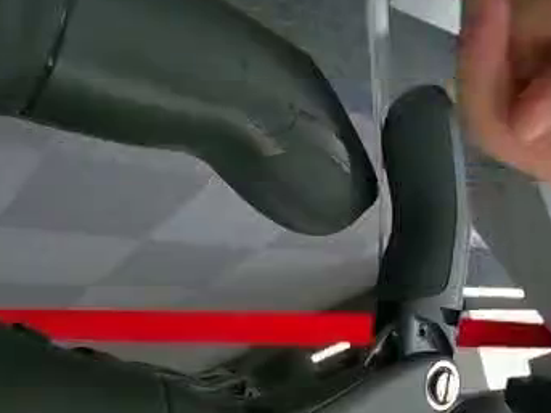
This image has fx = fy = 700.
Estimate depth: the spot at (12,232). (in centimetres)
The z-distance from the camera to the spot at (12,232) is 242.0 cm.
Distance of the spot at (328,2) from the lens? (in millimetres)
Relative to the camera, the spot at (328,2) sits at a depth of 1567 mm.
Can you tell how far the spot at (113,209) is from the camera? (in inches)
From the lens, the spot at (113,209) is about 93.4 in away.
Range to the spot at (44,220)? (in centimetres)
The spot at (44,220) has a depth from the camera of 238.5 cm.
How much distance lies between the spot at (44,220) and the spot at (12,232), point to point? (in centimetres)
The estimated distance from the spot at (12,232) to the spot at (44,220) is 12.2 cm.
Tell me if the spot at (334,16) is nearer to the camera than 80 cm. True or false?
false
